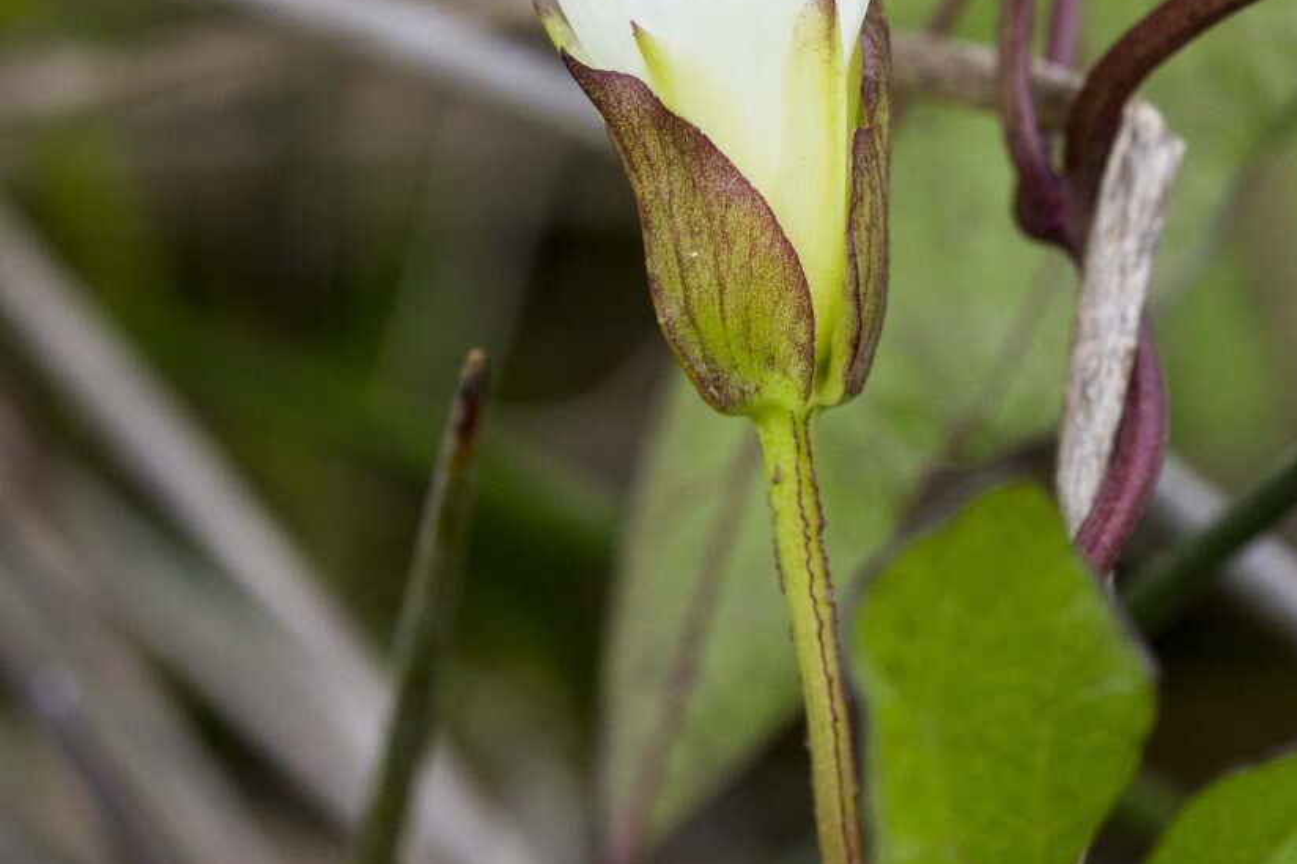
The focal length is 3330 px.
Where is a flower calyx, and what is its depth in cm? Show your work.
Position in the image: (739, 232)
Opposite edges: (790, 416), (800, 14)
Apparent span = sqrt((800 - 790)**2 + (416 - 14)**2) = 402 px
Physical span ~ 2.1 cm
Distance from the camera = focal length * physical span / apparent span = 3330 * 2.1 / 402 = 17.4 cm
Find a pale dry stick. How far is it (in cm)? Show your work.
Position in the image: (1115, 301)
Opposite edges: (1071, 539), (1154, 107)
Apparent span = sqrt((1154 - 1071)**2 + (539 - 107)**2) = 440 px
Physical span ~ 2.6 cm
Distance from the camera = focal length * physical span / apparent span = 3330 * 2.6 / 440 = 19.7 cm
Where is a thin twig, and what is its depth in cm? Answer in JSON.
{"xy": [402, 742], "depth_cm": 24.2}
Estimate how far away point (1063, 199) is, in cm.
20.5
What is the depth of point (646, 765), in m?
0.238
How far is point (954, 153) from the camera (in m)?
0.249
